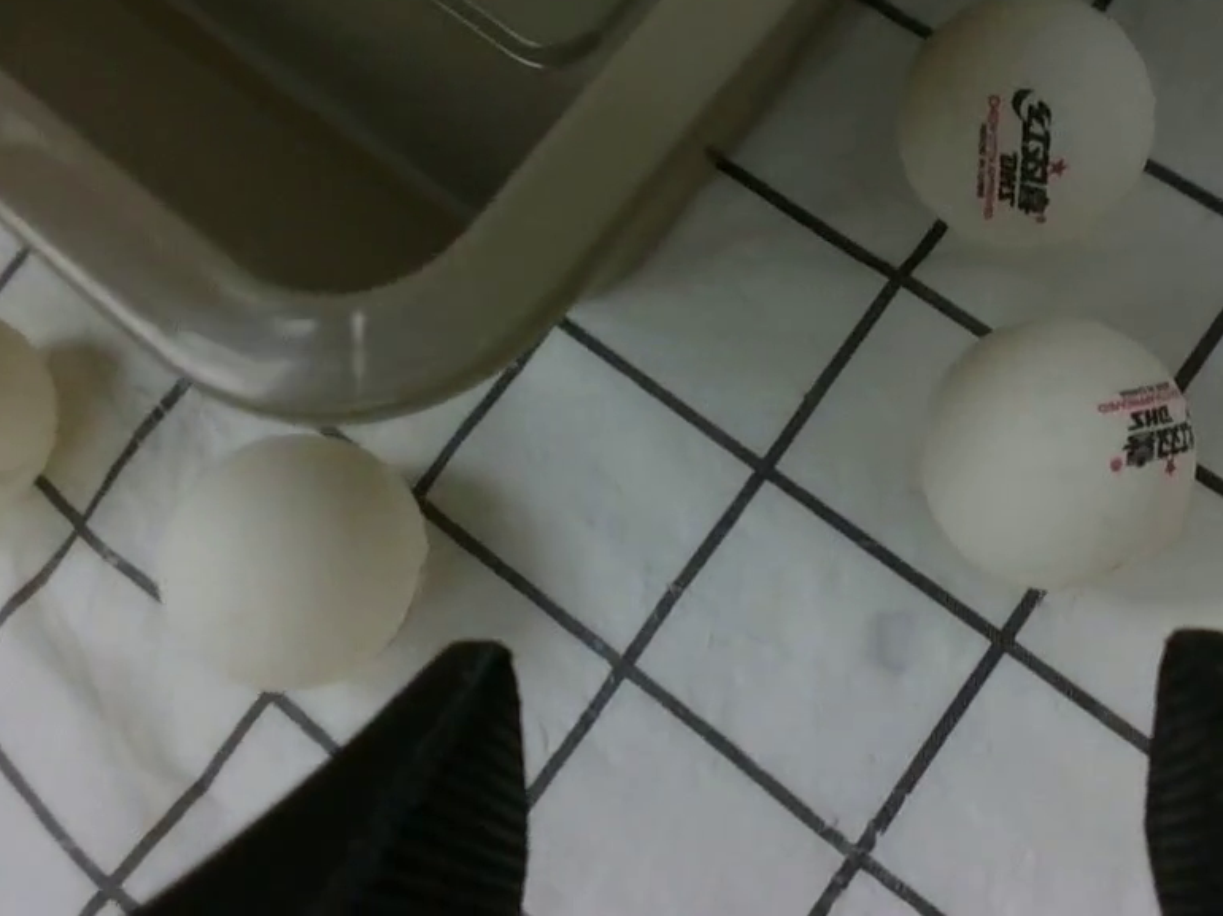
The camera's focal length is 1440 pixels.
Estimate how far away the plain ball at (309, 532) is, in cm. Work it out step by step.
Actual span ≈ 4.0 cm
Endpoints: (225, 672), (360, 448)
Apparent span = √((360 − 225)² + (672 − 448)²) = 262 px
Depth = focal length × actual span ÷ apparent span = 1440 × 4.0 ÷ 262 = 22.0 cm
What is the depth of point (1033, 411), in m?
0.199
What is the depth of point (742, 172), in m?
0.258
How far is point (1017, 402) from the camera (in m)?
0.200
